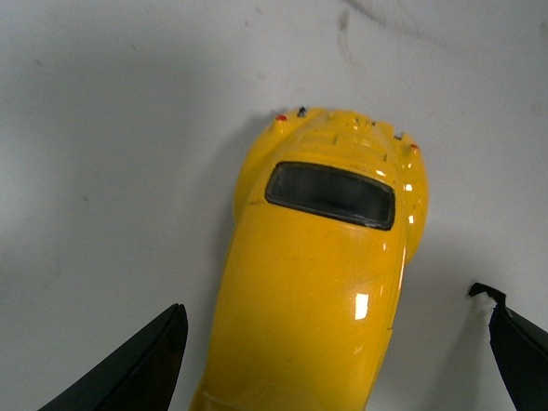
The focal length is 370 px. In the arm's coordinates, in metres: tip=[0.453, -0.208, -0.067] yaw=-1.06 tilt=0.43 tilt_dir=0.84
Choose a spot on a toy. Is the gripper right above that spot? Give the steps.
Toy: at (321, 288)
Spot straight below the gripper: (329, 306)
Error right in the image ≈ -0.001 m
Error up in the image ≈ 0.013 m
Image right, in the arm's axes = (cos(yaw), sin(yaw)) = (cos(-1.06), sin(-1.06)) = (0.489, -0.872)
Image up, in the arm's axes = (-sin(yaw), cos(yaw)) = (0.872, 0.489)
Move = error right * image right + error up * image up = -0.001 * (0.489, -0.872) + 0.013 * (0.872, 0.489) = (0.011, 0.007) m
New position = tip + move = (0.453, -0.208) + (0.011, 0.007) = (0.464, -0.201) m
Distance to move = sqrt(0.011^2 + 0.007^2) = 0.013 m
Lined up (within 0.02 m)? 0.013 < 0.02, so yes
